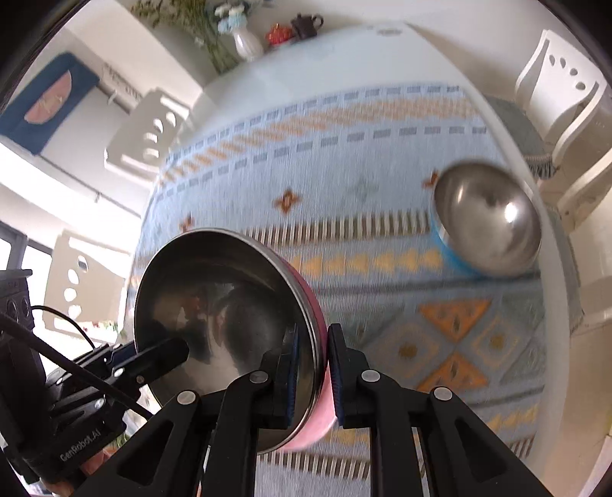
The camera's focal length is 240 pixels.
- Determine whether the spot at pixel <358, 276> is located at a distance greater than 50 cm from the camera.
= no
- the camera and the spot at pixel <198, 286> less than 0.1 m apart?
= no
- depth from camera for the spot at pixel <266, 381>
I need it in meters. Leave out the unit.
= 0.074
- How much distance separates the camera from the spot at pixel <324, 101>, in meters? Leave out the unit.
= 0.359
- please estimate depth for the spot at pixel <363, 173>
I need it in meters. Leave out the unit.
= 0.286
